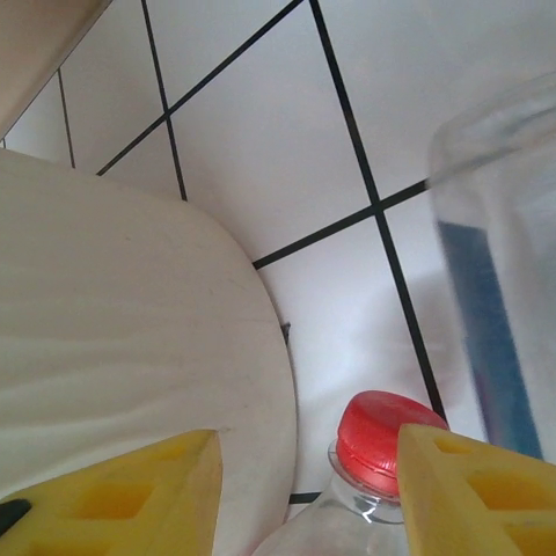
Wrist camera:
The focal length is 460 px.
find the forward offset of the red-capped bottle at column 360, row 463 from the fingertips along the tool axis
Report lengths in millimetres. Around 17 millimetres to go.
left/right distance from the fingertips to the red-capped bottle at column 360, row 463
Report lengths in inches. About 0.6 inches right, I think.
